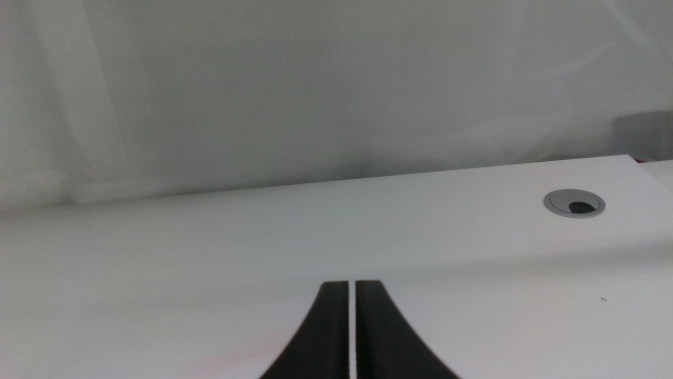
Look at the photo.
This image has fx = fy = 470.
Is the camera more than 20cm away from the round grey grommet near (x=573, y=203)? Yes.
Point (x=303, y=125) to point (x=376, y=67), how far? 11.0cm.
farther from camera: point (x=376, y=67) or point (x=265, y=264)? Point (x=376, y=67).
